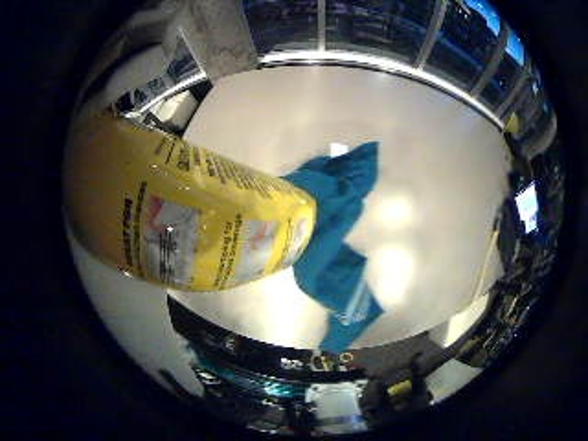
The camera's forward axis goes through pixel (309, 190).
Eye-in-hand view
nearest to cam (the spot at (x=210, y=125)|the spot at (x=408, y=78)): the spot at (x=210, y=125)
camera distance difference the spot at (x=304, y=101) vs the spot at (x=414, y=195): 108 mm
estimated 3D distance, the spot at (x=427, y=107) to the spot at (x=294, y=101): 538 mm
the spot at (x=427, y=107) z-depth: 417 mm
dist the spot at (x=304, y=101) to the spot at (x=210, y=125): 349 mm
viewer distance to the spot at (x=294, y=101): 415 mm
